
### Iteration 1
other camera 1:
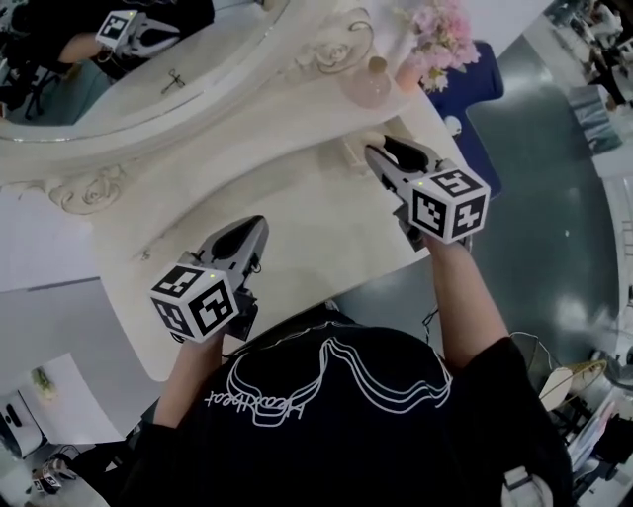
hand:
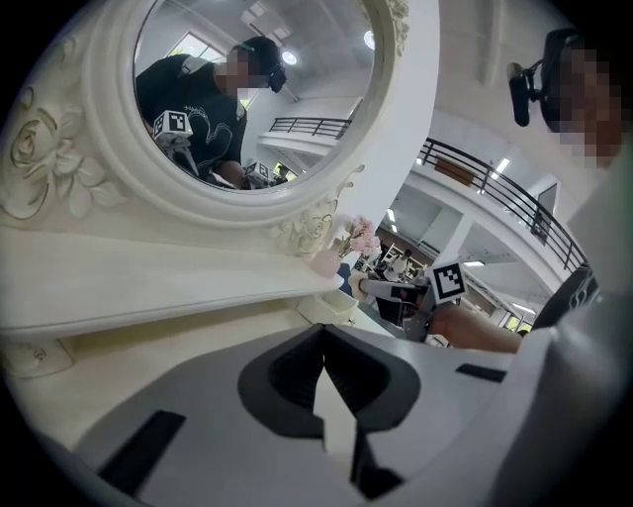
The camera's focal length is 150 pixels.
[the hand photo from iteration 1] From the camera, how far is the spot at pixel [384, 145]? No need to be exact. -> Around 468 mm.
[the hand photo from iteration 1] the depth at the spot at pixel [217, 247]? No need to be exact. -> Around 226 mm.

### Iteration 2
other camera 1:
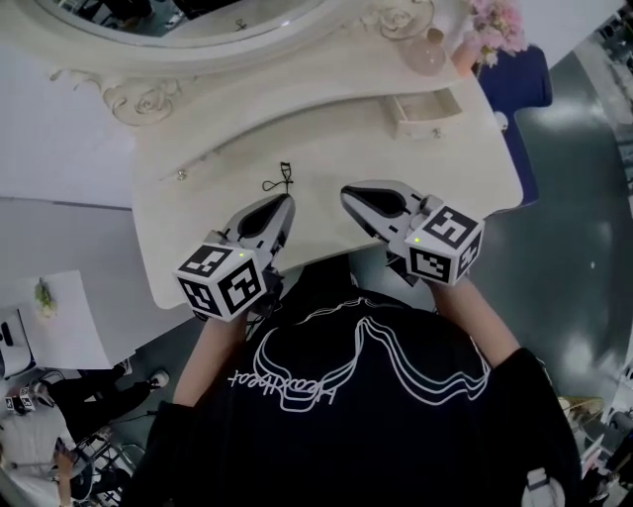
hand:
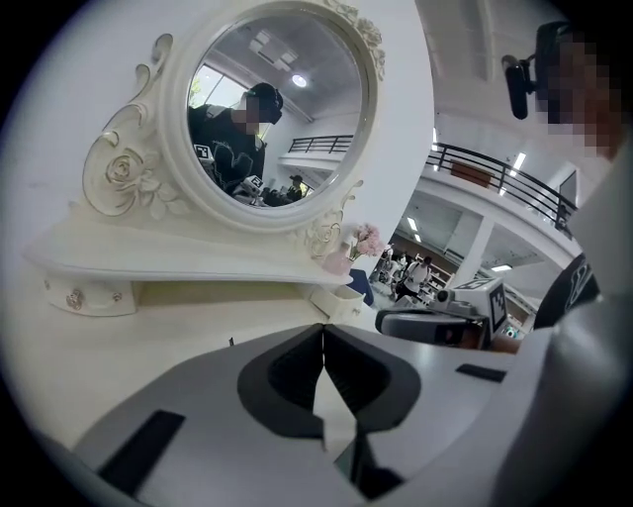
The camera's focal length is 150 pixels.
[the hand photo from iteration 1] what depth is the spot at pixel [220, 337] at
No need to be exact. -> Around 190 mm.
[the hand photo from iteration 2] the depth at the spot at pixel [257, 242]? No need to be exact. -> Around 354 mm.
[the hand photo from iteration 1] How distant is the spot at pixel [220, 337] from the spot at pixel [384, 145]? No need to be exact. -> Around 722 mm.
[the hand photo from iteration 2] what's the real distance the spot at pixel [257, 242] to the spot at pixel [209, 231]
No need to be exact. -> Around 118 mm.
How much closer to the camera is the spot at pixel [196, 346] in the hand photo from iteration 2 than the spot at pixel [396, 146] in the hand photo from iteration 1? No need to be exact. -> 388 mm.
